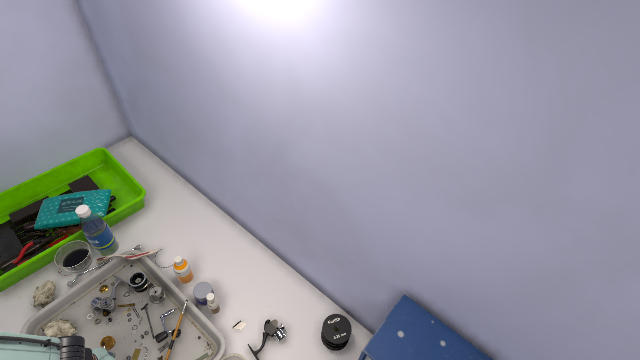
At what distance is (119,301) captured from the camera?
1.054 meters

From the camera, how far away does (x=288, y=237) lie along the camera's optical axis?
1064 millimetres

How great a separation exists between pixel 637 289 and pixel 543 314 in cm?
15.3

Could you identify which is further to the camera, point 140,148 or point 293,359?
point 140,148

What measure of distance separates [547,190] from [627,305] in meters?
0.190

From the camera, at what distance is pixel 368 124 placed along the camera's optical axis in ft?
1.972

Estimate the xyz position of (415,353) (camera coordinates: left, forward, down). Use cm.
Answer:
(-19.0, 72.6, 34.6)

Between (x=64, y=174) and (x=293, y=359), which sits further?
(x=64, y=174)

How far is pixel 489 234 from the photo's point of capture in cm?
56.2

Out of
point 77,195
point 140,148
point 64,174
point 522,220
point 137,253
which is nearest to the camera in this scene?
point 522,220

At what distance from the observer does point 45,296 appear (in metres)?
1.032

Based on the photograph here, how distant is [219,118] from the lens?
36.77 inches

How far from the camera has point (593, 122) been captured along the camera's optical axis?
15.16 inches

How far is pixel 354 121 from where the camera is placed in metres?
0.619

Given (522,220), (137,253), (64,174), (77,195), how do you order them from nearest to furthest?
(522,220) < (137,253) < (77,195) < (64,174)

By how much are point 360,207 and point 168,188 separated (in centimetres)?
88.2

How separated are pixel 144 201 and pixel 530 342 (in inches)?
46.89

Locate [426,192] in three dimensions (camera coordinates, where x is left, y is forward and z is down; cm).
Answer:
(-17.6, 60.0, 2.1)

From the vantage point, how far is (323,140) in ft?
2.307

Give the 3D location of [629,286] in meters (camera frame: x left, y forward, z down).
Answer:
(-0.391, 0.460, 0.135)

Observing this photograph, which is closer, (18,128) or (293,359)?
(293,359)

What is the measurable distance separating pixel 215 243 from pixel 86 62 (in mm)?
760

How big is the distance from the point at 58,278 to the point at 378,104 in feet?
3.614
